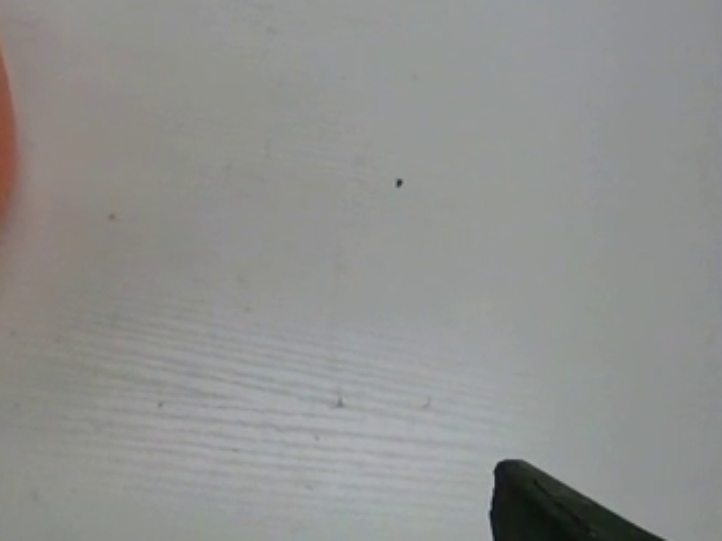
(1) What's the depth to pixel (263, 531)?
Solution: 33.7 cm
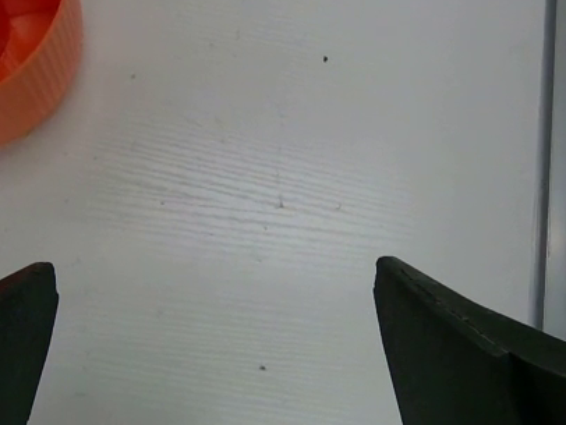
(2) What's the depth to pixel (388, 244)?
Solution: 36.5 cm
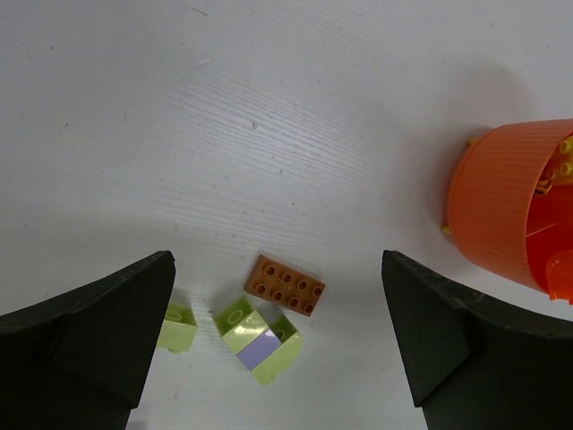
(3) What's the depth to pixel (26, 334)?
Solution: 6.8 cm
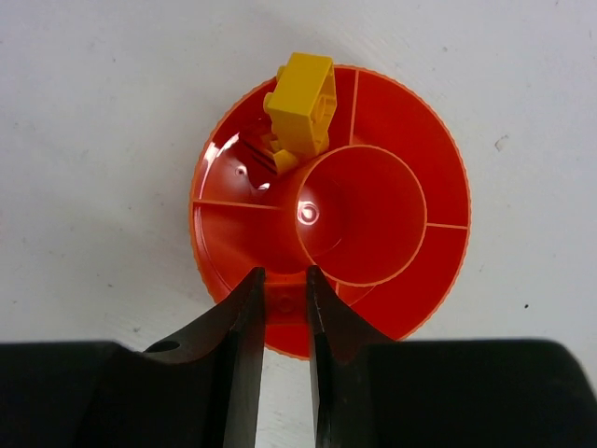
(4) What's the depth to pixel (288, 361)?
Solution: 27.8 cm
